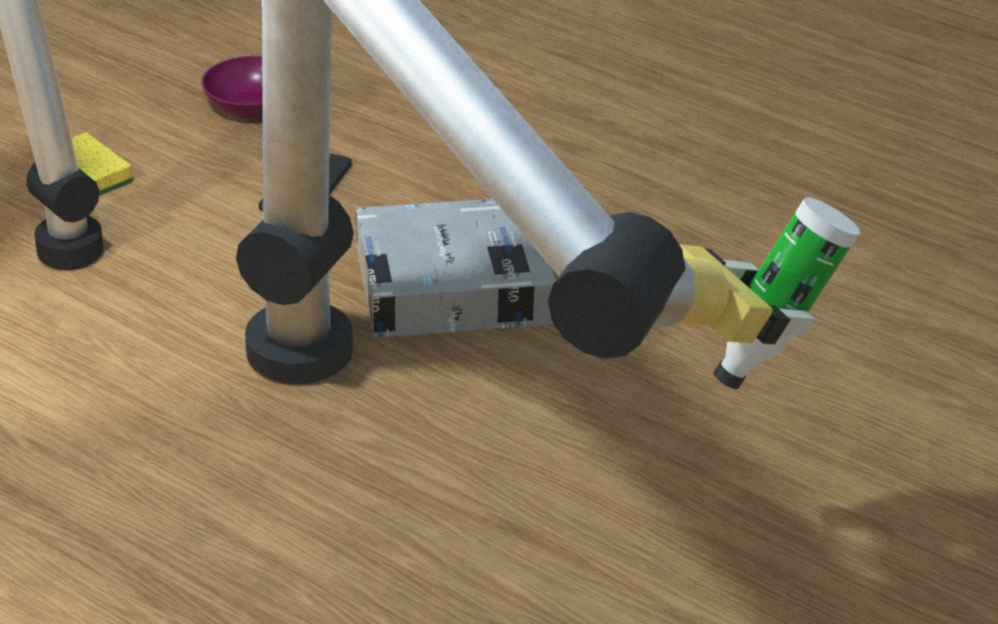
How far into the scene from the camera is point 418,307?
2371 millimetres

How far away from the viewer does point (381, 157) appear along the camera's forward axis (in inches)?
106.34

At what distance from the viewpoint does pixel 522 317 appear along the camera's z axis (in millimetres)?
2404

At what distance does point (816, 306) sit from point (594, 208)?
0.68 meters

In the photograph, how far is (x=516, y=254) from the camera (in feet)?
7.97

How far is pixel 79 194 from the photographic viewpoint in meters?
2.44

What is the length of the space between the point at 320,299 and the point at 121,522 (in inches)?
13.30

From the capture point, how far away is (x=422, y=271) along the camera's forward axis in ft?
7.86

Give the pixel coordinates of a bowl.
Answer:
[236, 86]

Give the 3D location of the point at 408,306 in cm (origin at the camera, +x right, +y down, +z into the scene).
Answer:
(-10.3, -0.7, 236.8)

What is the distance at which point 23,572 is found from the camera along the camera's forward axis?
206.2cm

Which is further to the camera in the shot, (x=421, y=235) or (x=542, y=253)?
(x=421, y=235)

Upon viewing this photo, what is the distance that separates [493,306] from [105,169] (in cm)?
56.2

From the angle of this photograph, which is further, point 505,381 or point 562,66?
point 562,66

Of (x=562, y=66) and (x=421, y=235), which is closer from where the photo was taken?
(x=421, y=235)

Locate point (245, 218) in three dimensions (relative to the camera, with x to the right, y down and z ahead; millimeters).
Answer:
(-312, -115, 2579)

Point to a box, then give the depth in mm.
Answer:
[449, 269], 2401 mm

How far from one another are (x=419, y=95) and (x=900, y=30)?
1288 mm

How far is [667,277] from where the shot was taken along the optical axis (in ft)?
6.01
